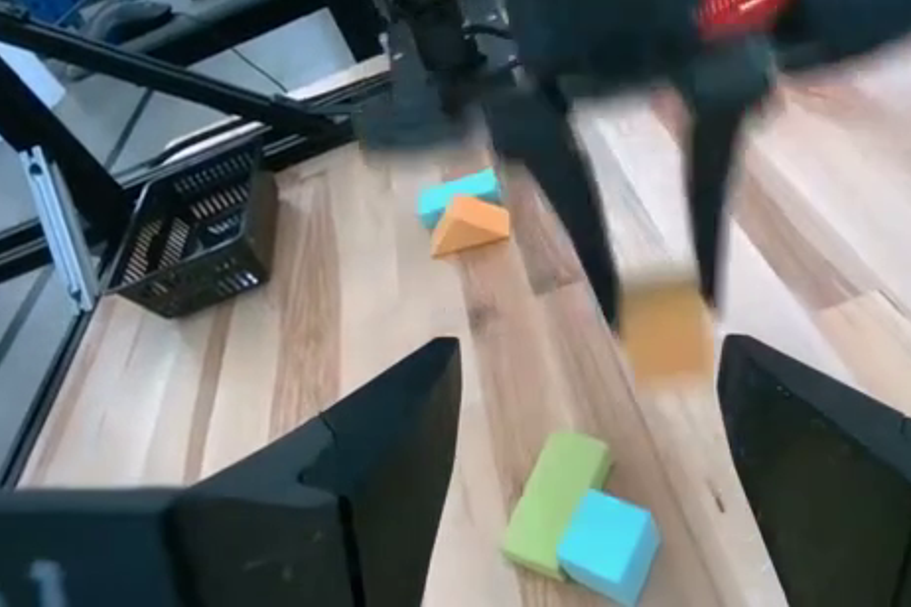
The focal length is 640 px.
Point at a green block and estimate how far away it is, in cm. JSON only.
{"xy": [574, 460], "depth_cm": 29.2}
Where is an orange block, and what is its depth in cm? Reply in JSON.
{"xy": [474, 223], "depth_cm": 44.0}
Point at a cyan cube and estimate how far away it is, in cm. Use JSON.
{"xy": [610, 544], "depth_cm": 24.8}
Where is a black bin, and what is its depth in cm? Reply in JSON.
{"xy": [180, 229], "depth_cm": 57.5}
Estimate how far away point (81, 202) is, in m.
0.592
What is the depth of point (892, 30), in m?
0.189
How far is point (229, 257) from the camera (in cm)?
46.6
